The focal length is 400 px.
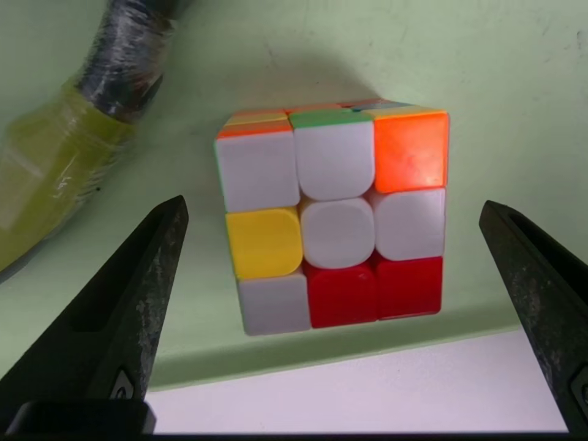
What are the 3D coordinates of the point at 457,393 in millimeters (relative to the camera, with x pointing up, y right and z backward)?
(-89, 84, -199)

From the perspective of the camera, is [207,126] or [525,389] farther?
[525,389]

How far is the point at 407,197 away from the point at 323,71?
6.5cm

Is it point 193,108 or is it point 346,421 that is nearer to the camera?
point 193,108

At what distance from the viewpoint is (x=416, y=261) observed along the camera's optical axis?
0.10 meters

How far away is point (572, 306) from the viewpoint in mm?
77

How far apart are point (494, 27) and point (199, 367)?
17.6 cm

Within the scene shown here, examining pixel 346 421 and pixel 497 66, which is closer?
pixel 497 66

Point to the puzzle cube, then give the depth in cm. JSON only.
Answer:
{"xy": [334, 215], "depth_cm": 9.6}

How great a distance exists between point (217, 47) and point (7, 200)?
0.08 m

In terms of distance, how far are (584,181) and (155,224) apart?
167mm

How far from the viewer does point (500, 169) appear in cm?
15.5

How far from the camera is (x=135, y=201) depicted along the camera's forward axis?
14.8 cm

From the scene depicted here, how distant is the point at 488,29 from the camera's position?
13.7 centimetres

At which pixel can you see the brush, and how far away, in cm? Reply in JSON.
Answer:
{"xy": [26, 183], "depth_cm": 11.4}

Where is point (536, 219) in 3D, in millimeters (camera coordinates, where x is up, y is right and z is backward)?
(0, 103, -164)

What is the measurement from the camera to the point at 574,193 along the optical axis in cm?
16.1

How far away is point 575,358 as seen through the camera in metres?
0.08

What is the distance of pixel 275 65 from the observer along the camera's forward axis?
136 mm
